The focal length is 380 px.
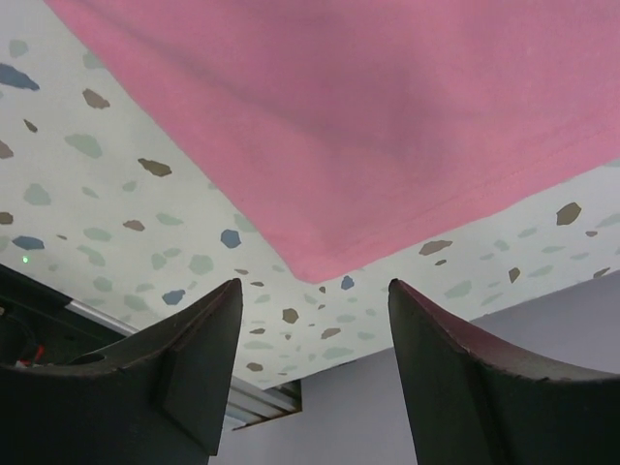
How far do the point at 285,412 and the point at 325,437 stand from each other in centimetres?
6.4

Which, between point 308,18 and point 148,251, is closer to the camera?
point 308,18

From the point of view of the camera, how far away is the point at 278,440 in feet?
1.35

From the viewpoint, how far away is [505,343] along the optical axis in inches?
3.28

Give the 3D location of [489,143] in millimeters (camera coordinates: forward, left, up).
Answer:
(186, -84, 46)

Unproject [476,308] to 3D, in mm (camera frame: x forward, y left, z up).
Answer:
(300, -125, -55)

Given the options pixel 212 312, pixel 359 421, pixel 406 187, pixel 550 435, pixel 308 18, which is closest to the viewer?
pixel 550 435

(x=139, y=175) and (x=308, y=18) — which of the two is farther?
(x=139, y=175)

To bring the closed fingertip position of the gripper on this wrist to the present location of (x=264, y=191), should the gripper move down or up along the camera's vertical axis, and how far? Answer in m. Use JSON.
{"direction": "up", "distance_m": 0.043}

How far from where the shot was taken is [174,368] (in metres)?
0.08

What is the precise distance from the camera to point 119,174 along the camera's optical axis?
0.19 m

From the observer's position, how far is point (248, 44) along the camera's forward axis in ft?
0.48

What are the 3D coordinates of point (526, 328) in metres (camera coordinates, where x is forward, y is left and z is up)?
(0.329, -0.182, -0.079)

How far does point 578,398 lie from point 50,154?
21.1cm

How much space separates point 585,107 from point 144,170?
0.21 m

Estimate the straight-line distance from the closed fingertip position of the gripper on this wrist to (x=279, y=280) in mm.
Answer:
111

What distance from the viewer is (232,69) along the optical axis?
15.2 centimetres

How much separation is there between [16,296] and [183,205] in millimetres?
138

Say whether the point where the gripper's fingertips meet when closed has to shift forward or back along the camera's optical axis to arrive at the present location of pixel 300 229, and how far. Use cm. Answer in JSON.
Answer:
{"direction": "forward", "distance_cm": 7.2}

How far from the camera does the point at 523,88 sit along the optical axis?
0.17 meters

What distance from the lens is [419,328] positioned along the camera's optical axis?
0.10 m

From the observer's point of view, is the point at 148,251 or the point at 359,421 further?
the point at 359,421

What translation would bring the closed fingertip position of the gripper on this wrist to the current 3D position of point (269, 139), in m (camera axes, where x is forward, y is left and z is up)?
(0.028, 0.021, 0.064)

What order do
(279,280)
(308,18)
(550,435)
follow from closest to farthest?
(550,435), (308,18), (279,280)

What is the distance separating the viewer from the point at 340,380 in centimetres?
40.5

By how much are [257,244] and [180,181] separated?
0.196 feet

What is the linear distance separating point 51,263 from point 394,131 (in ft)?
0.70
